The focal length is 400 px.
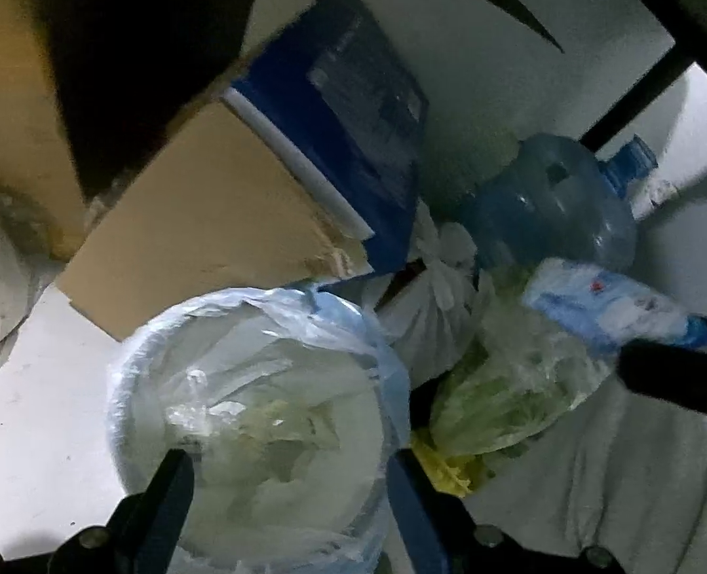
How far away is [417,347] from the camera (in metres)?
0.40

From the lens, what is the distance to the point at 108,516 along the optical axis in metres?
0.39

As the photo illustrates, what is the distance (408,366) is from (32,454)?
0.50 meters

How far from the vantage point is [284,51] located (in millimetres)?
223

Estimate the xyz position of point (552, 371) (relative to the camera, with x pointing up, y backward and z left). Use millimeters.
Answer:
(-79, -380, -211)

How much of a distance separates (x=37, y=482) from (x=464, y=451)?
0.56 metres

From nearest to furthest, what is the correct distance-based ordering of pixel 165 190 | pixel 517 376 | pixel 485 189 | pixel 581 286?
pixel 581 286 → pixel 165 190 → pixel 517 376 → pixel 485 189

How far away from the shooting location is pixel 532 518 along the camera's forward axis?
0.896ft

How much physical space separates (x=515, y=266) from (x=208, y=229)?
37.8 centimetres

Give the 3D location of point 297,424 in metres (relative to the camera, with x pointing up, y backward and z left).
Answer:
(-0.144, -0.404, 0.057)

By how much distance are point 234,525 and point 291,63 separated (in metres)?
0.36

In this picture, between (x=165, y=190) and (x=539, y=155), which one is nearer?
(x=165, y=190)

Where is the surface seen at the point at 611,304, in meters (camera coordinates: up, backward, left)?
(-0.002, -0.122, -0.092)

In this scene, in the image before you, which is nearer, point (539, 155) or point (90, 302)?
point (90, 302)

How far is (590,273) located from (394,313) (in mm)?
264

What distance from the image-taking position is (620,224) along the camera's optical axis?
0.50m

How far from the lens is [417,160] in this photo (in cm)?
36.4

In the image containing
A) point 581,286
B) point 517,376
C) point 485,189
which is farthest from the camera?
point 485,189

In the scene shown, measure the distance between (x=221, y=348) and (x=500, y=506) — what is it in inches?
11.99

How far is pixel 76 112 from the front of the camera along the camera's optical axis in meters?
0.31

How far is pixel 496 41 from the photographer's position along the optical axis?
0.39 m

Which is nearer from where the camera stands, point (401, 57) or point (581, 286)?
point (581, 286)

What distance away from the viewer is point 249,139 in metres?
0.21
